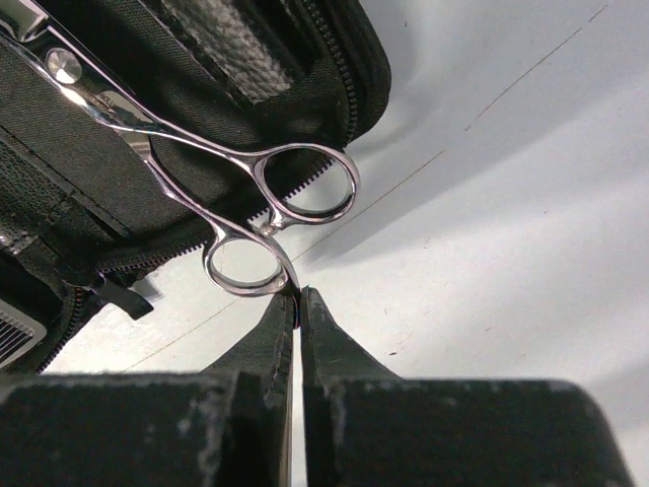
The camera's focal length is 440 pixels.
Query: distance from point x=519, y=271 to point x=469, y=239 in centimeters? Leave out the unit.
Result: 3.1
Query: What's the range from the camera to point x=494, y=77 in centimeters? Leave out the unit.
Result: 12.7
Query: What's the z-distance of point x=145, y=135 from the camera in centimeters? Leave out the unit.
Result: 11.3
